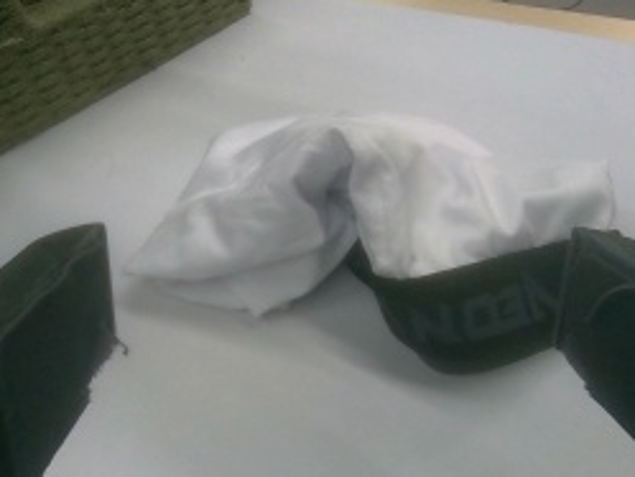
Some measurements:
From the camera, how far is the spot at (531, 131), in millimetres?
352mm.
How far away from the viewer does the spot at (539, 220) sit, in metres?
0.231m.
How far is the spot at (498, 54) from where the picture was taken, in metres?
0.433m.
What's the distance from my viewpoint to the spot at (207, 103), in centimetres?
40.7cm.
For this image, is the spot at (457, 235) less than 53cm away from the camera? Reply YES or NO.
YES.
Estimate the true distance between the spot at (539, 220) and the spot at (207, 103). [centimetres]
26.4cm.
